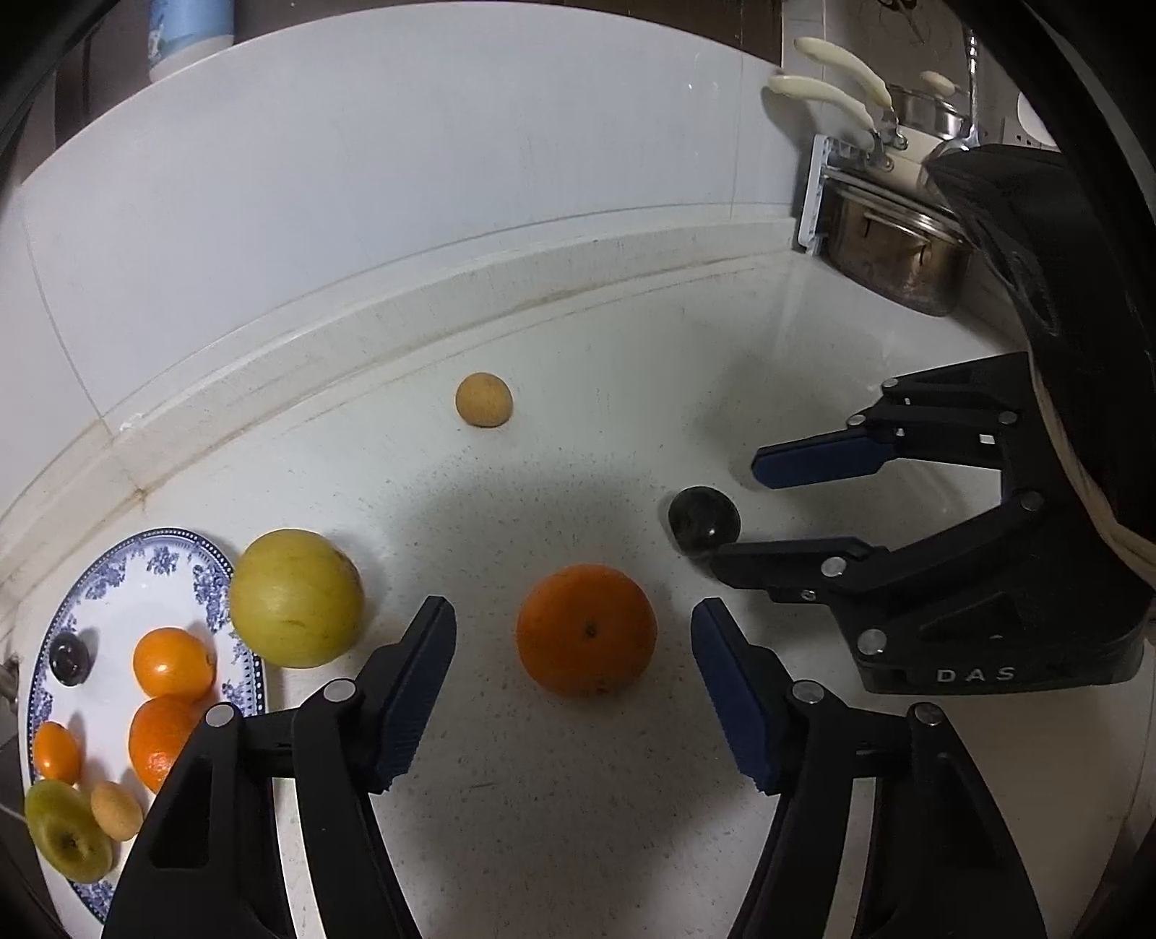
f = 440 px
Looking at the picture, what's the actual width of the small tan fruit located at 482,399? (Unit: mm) About 29 millimeters across.
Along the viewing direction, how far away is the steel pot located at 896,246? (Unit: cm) It's about 32.8 centimeters away.
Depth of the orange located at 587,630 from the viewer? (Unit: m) Depth: 0.114 meters.
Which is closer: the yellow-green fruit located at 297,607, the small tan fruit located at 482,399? The closer one is the yellow-green fruit.
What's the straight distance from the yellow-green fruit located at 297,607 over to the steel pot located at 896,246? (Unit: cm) My estimate is 56.8 centimeters.
